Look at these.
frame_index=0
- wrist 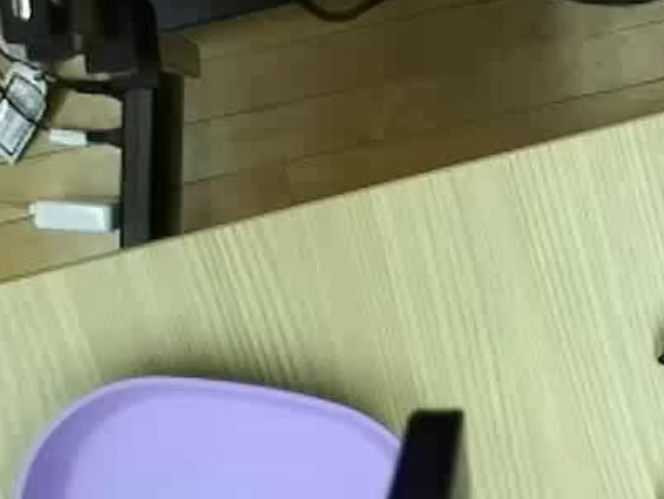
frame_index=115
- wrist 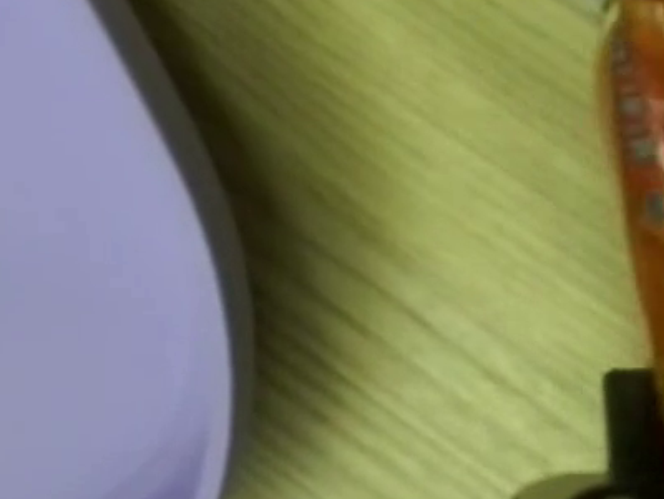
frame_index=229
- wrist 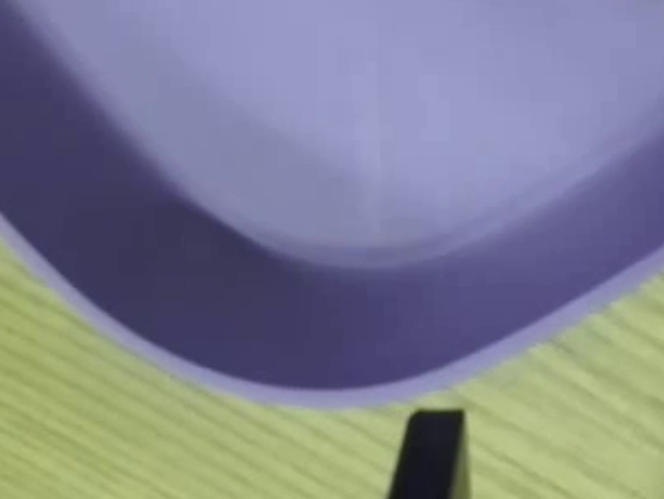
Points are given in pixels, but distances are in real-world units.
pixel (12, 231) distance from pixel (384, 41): 0.07 m
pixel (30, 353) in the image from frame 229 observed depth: 0.27 m
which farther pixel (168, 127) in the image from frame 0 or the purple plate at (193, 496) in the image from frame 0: pixel (168, 127) in the image from frame 0
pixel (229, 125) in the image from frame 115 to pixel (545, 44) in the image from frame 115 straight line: 0.05 m
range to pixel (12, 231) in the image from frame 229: 0.22 m
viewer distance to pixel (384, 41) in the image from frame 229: 0.22 m
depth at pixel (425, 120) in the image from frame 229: 0.22 m
